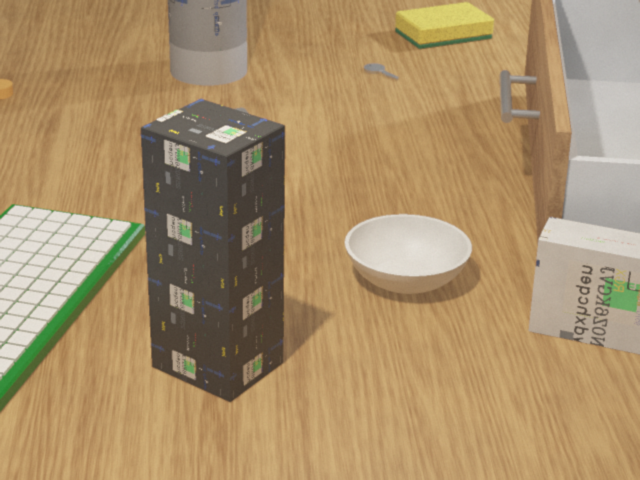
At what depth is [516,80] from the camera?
1.34 metres

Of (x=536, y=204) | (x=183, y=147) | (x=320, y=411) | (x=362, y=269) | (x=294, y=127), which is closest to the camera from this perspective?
(x=183, y=147)

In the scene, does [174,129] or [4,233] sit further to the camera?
[4,233]

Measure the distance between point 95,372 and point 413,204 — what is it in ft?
1.27

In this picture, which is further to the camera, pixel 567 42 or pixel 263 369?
pixel 567 42

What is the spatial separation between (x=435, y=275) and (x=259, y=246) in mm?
194

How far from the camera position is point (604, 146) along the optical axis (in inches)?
53.68

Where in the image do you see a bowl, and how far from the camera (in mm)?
(408, 252), 1193 mm

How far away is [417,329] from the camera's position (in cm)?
109.8

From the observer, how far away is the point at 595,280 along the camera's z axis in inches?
41.56

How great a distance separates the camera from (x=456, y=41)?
1.66 meters

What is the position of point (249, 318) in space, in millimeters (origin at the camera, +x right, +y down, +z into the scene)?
(-51, 57, 991)

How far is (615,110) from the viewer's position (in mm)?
1444

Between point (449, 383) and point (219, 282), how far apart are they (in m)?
0.20

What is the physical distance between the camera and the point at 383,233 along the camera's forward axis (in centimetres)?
119.3

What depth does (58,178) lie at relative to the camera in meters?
1.32

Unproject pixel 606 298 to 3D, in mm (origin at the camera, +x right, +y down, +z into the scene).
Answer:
(222, 45, 1059)

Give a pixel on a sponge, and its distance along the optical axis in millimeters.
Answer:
(444, 25), 1647 millimeters

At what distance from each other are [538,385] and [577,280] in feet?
0.30
